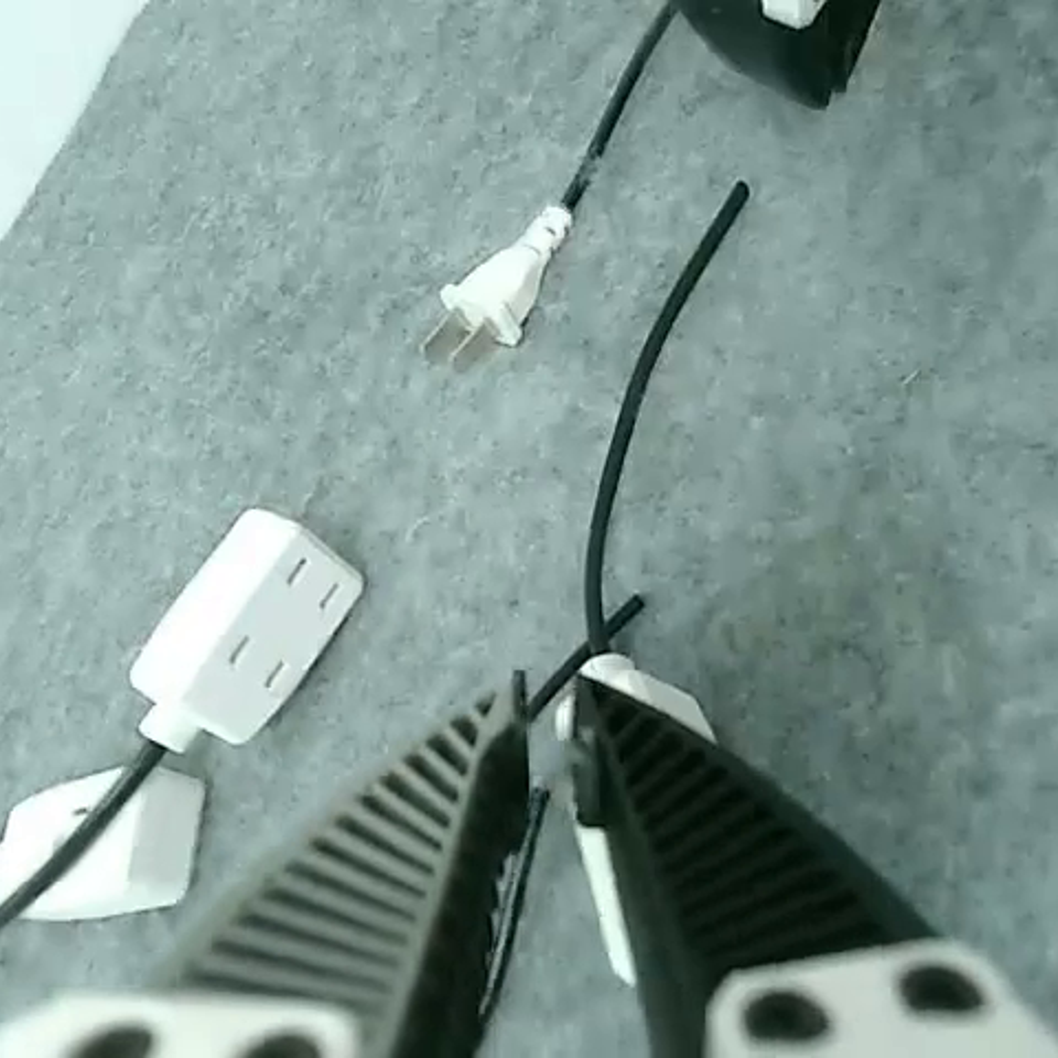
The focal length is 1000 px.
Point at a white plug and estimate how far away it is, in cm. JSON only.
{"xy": [265, 605], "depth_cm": 20.2}
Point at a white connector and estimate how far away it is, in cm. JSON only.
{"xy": [490, 307], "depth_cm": 20.6}
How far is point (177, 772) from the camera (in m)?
0.210
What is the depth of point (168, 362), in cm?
25.5
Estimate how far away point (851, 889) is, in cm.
8.7
